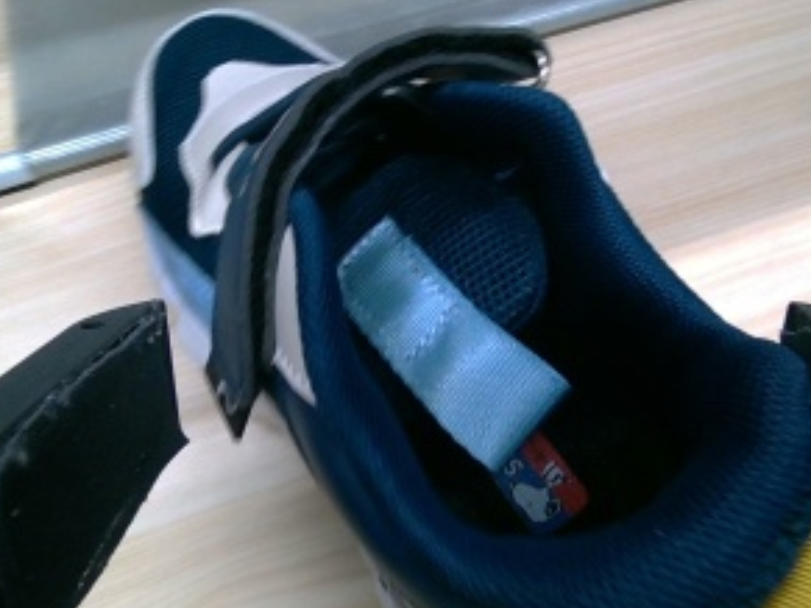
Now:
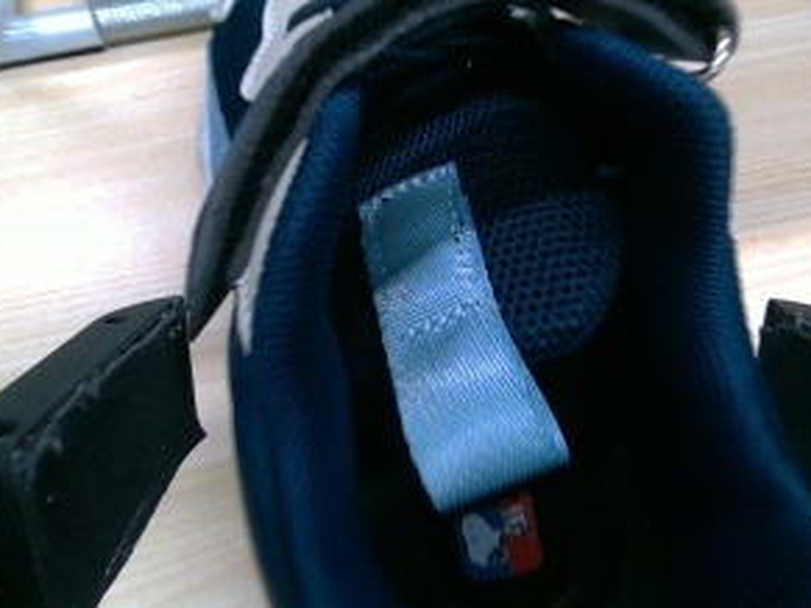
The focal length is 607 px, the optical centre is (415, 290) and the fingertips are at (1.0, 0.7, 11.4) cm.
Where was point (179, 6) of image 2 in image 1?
[96, 141]
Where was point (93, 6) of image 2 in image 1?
[24, 150]
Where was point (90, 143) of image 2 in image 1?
[26, 264]
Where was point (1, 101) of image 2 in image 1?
out of view
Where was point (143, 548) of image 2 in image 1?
out of view
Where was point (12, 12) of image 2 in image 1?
out of view
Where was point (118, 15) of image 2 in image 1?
[45, 154]
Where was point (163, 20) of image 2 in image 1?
[83, 154]
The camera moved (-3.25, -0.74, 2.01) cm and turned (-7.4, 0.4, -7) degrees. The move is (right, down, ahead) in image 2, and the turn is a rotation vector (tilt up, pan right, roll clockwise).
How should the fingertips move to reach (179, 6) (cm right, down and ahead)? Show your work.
Match in image 1: (96, 141)
Lens distortion: small
Corrected for the turn = (96, 141) rotated by (7.4, -0.4, 7) degrees = (102, 13)
Shift in x = 102 - 179 = -77 px
Pixels from centre = 102 - 415 = -313 px
Depth = (focal length * move right - pixels from centre * move ahead) / shift = (607 * (-3.25) - (-313) * 2.01) / (-77) = (-1972.75 - (-629.13)) / (-77) = -1343.62 / (-77) = 17.4 cm
Right of the camera = (x - centre x) * depth / focal length = (179 - 415) * 17.4 / 607 = -6.8 cm
Down from the camera = (y - centre y) * depth / focal length = (6 - 290) * 17.4 / 607 = -8.1 cm
Offset = (right, down, depth) - fingertips = (-6.8, -8.1, 17.4) - (1.0, 0.7, 11.4) = (-7.8, -8.8, 6.0) cm
Between the fingers? no
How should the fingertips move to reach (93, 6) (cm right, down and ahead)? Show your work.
Match in image 1: (24, 150)
Lens distortion: small
Corrected for the turn = (24, 150) rotated by (7.4, -0.4, 7) degrees = (26, 14)
Shift in x = 26 - 93 = -67 px
Pixels from centre = 26 - 415 = -389 px
Depth = (focal length * move right - pixels from centre * move ahead) / shift = (607 * (-3.25) - (-389) * 2.01) / (-67) = (-1972.75 - (-781.89)) / (-67) = -1190.86 / (-67) = 17.8 cm
Right of the camera ~ -9.6 cm
Down from the camera ~ -8.4 cm
Offset = (right, down, depth) - fingertips = (-9.6, -8.4, 17.8) - (1.0, 0.7, 11.4) = (-10.6, -9.1, 6.4) cm
Between the fingers? no
